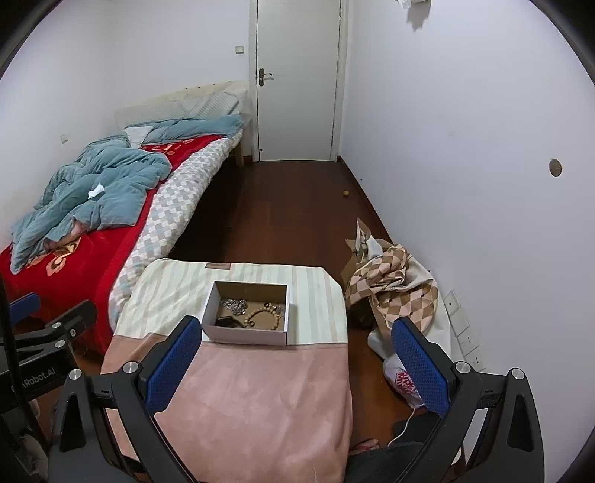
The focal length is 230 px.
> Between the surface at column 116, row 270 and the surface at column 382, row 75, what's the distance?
1.728 m.
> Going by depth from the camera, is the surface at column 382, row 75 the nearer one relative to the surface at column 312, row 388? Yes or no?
No.
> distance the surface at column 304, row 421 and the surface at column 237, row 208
1.552 m.
